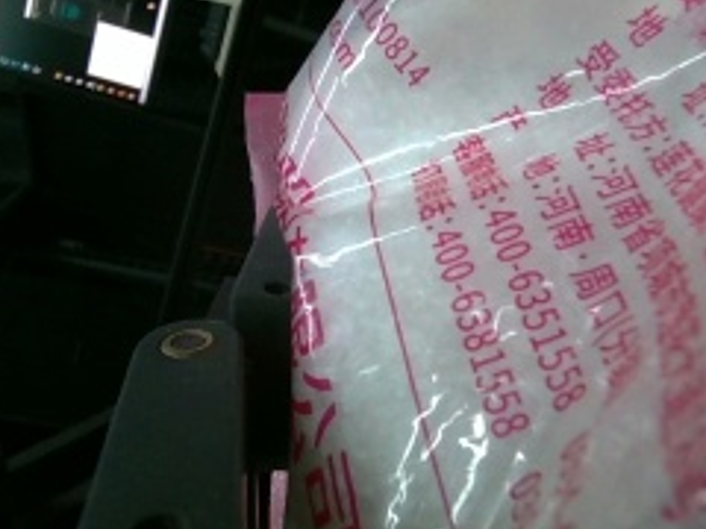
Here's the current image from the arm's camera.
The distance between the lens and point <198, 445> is 0.06 m.
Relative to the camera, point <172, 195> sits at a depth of 1.89 m.
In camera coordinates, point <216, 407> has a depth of 0.06 m.
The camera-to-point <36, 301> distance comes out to 1.52 m.
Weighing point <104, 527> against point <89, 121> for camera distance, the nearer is point <104, 527>.
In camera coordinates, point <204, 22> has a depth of 1.74 m.
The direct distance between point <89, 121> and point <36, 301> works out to 0.56 m.
